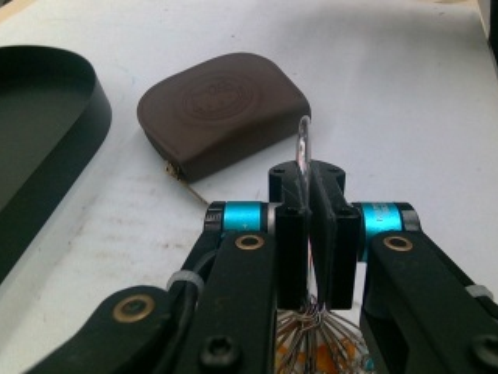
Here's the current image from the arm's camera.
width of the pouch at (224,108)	10 cm
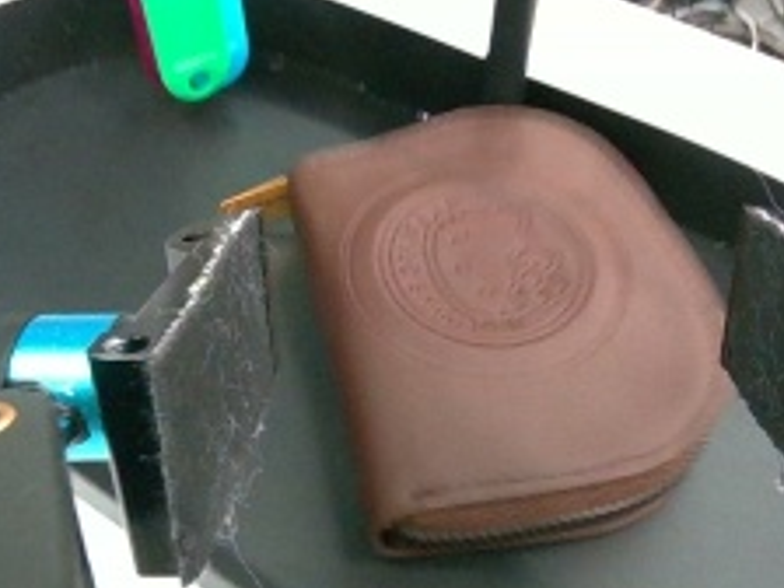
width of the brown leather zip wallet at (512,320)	8 cm
